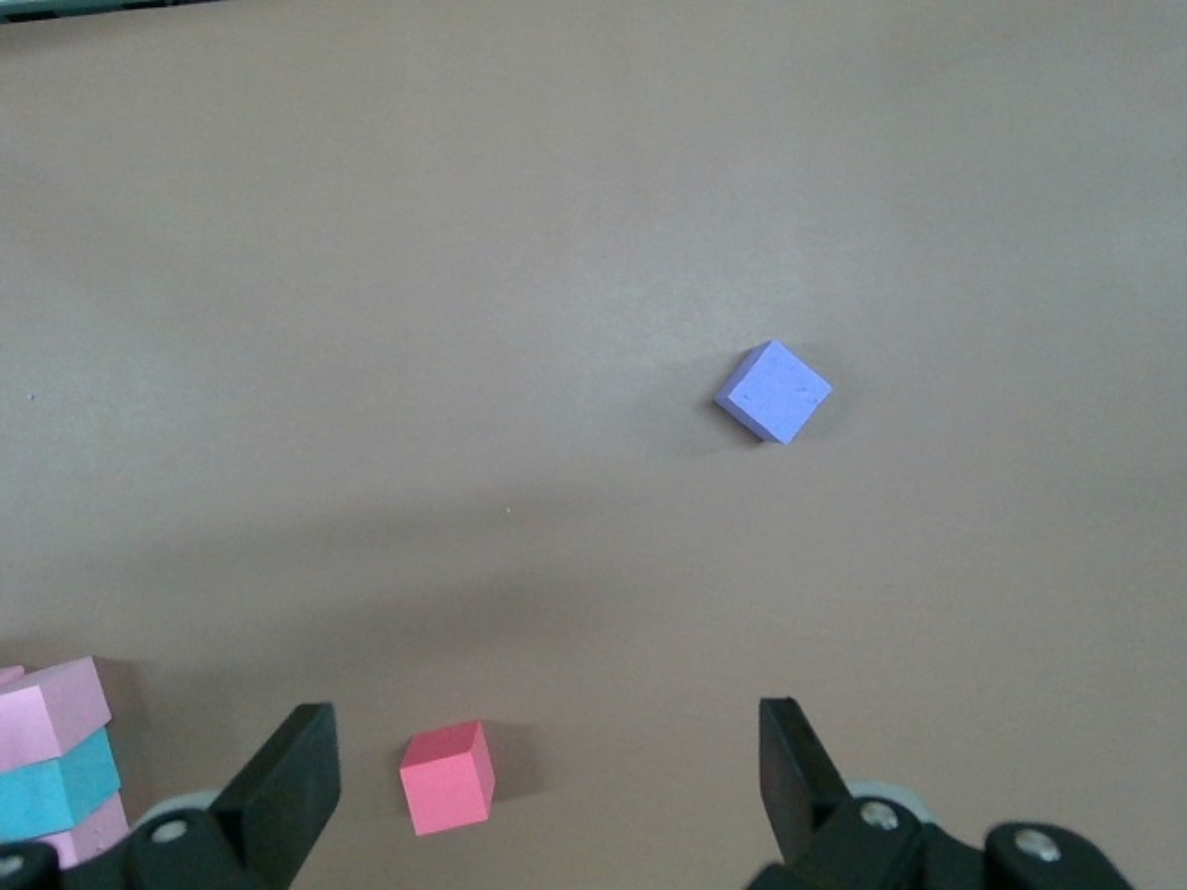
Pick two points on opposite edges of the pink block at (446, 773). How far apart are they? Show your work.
True size ≈ 7.7 cm
Edge pixels: (437, 732), (459, 825)
Apparent size = sqrt((459 - 437)^2 + (825 - 732)^2) = 96 px
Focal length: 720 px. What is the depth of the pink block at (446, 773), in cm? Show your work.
Depth = focal length * true size / apparent size = 720 * 7.7 / 96 = 57.8 cm
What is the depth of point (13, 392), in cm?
60.5
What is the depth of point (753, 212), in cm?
60.8
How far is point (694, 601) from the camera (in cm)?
62.8
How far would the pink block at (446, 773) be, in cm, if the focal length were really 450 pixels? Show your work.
Depth = focal length * true size / apparent size = 450 * 7.7 / 96 = 36.1 cm
